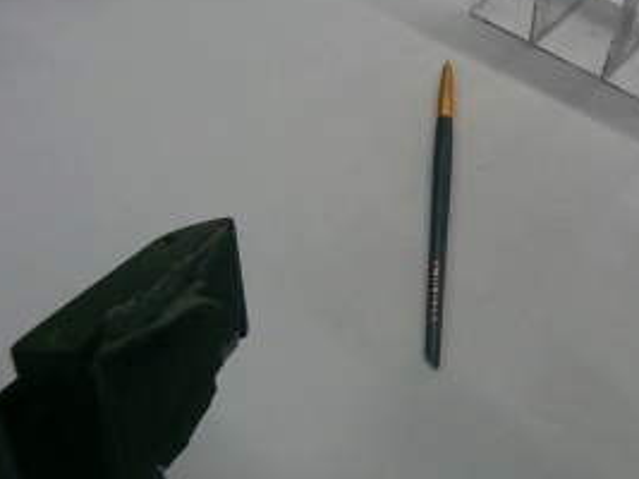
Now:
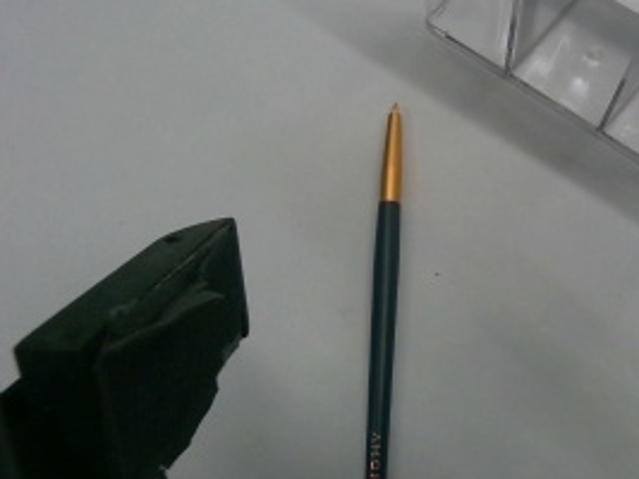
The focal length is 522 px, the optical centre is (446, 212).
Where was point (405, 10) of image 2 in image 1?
[454, 7]
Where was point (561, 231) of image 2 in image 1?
[575, 143]
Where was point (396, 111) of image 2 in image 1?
[449, 63]
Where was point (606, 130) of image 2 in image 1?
[607, 79]
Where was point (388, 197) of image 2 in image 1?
[445, 114]
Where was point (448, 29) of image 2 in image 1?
[487, 17]
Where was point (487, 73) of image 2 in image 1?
[516, 46]
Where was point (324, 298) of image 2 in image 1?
[395, 182]
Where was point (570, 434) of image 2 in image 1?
[587, 272]
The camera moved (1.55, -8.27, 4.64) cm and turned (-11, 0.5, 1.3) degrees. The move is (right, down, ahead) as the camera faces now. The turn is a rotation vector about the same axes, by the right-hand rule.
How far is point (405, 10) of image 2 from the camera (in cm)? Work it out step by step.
In image 1: (454, 7)
Lens distortion: small
Without the rotation = (454, 7) rotated by (11, -0.5, -1.3) degrees = (444, -120)
Disparity in y = -120 - 10 = -130 px
Pixels from centre = -120 - 212 = -332 px
Depth = (focal length · move down - pixels from centre · move ahead) / disparity = (522 · (-8.27) - (-332) · 4.64) / (-130) = (-4316.94 - (-1540.48)) / (-130) = -2776.46 / (-130) = 21.4 cm
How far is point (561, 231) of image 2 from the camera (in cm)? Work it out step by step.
In image 1: (575, 143)
Lens distortion: small
Without the rotation = (575, 143) rotated by (11, -0.5, -1.3) degrees = (573, 34)
Disparity in y = 34 - 231 = -197 px
Pixels from centre = 34 - 212 = -178 px
Depth = (focal length · move down - pixels from centre · move ahead) / disparity = (522 · (-8.27) - (-178) · 4.64) / (-197) = (-4316.94 - (-825.92)) / (-197) = -3491.02 / (-197) = 17.7 cm
